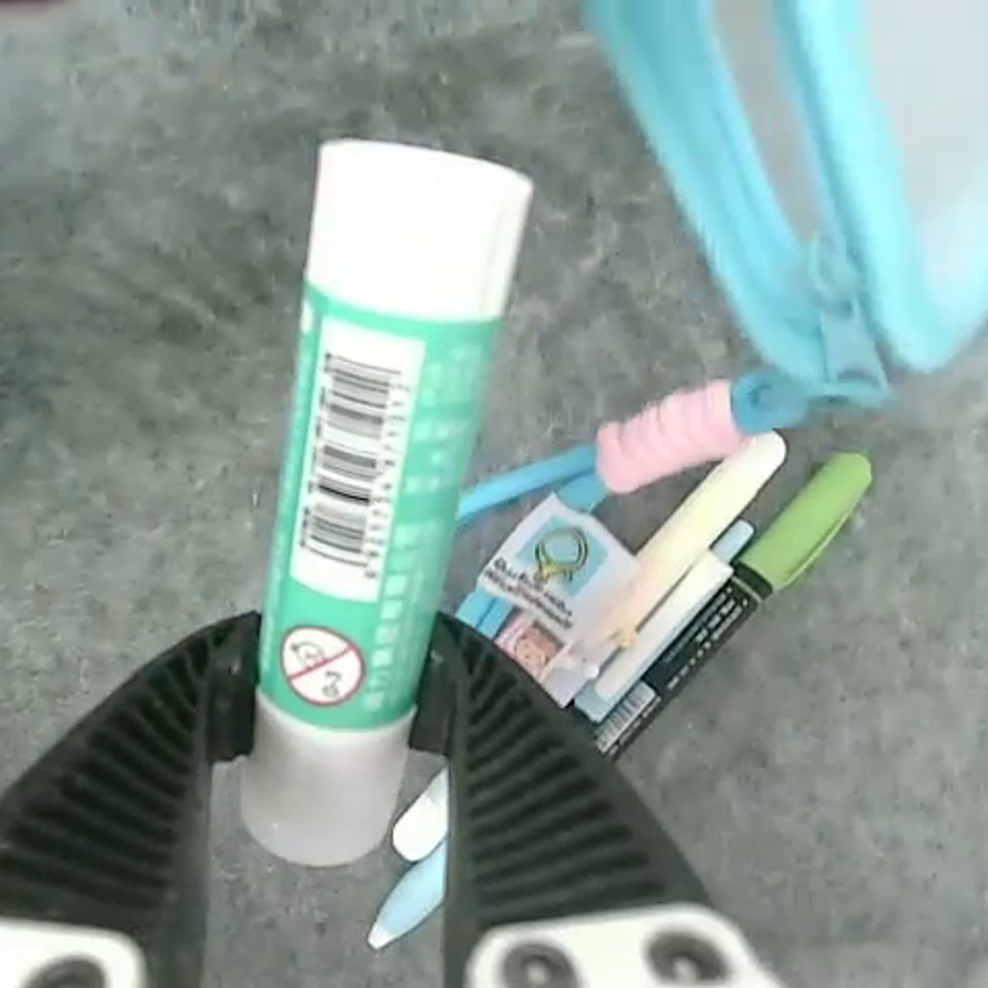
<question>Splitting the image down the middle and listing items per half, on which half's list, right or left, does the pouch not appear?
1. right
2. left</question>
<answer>2</answer>
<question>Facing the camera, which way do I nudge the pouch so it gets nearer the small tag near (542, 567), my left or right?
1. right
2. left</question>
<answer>1</answer>
